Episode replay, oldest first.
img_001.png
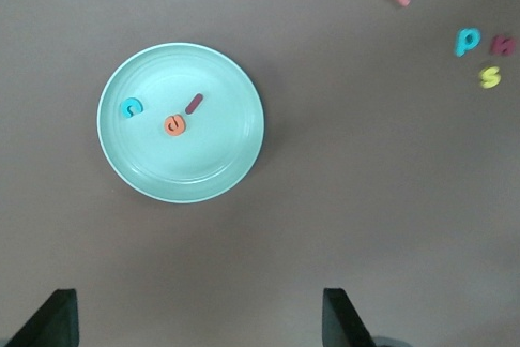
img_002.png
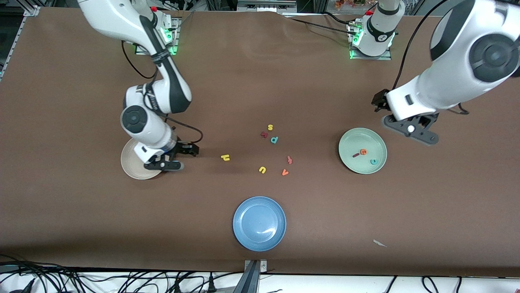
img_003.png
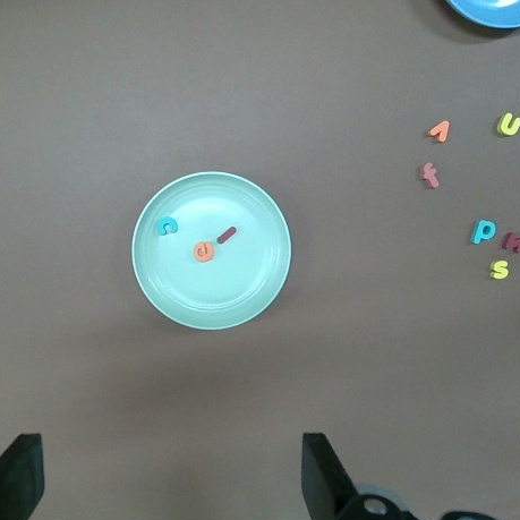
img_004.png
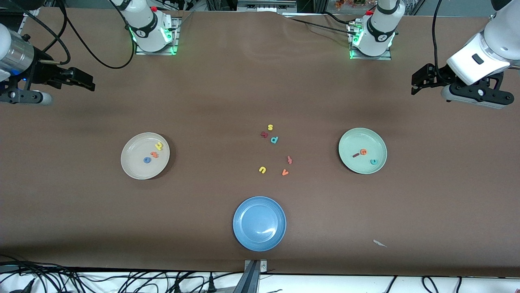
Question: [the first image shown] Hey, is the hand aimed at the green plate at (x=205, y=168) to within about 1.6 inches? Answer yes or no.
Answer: Yes.

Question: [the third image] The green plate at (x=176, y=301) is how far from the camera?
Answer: 22.4 inches.

